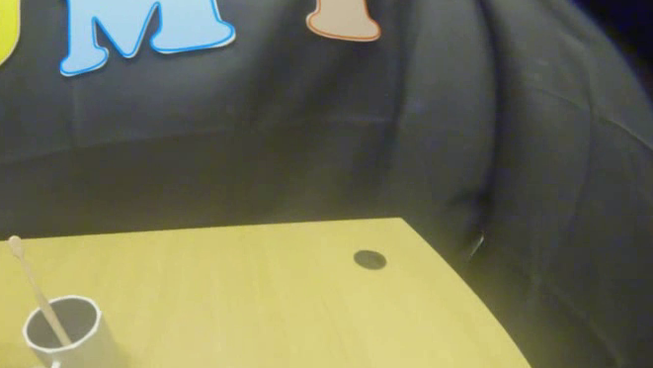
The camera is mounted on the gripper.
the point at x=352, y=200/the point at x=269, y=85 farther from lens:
The point at x=352, y=200.
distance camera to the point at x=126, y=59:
17.9 in.
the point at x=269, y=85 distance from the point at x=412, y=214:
16.4 in.
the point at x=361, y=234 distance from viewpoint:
22.8 in.
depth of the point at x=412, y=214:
27.3 in.
